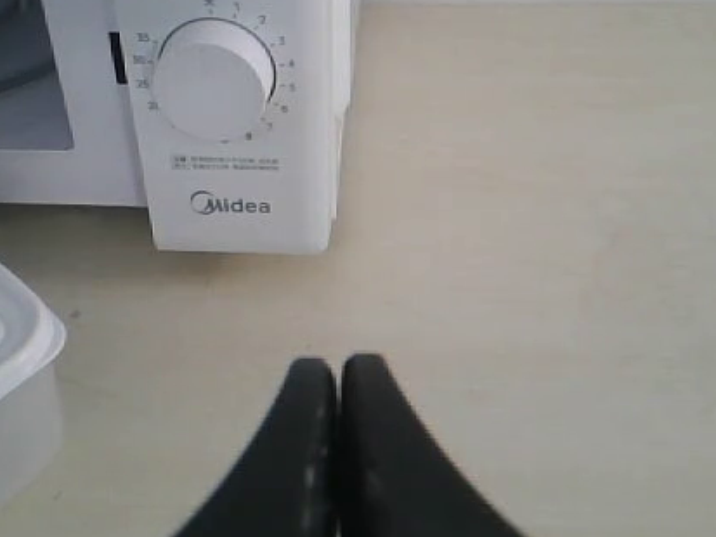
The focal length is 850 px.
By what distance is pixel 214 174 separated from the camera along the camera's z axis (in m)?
0.364

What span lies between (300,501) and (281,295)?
318mm

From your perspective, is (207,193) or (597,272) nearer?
(207,193)

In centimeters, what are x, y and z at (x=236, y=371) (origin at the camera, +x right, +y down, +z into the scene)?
(-5.1, 4.3, 36.3)

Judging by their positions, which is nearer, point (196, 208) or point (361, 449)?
point (361, 449)

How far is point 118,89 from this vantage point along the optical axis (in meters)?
0.367

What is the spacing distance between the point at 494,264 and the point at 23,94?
0.261 m

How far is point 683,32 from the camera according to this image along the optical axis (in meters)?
0.619

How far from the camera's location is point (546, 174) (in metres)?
0.476

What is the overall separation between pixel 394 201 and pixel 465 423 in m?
0.151

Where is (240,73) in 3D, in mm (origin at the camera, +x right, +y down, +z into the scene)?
(-44, -73, 314)

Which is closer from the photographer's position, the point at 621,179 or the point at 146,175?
the point at 146,175

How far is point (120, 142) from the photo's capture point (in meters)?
0.389

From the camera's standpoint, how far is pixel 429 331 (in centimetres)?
38.1

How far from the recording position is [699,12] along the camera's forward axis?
0.646 m

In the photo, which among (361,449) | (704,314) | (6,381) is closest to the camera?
(361,449)

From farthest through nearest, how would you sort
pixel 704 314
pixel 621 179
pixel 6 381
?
pixel 621 179, pixel 704 314, pixel 6 381

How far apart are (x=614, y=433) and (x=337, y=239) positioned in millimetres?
163

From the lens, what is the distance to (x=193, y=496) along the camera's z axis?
1.041 feet

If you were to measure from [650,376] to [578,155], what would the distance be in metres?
0.170

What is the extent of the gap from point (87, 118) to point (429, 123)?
0.217 metres

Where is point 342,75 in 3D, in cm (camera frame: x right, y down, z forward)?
(-0.7, -9.2, 40.1)

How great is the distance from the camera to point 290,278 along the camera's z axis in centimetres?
40.9
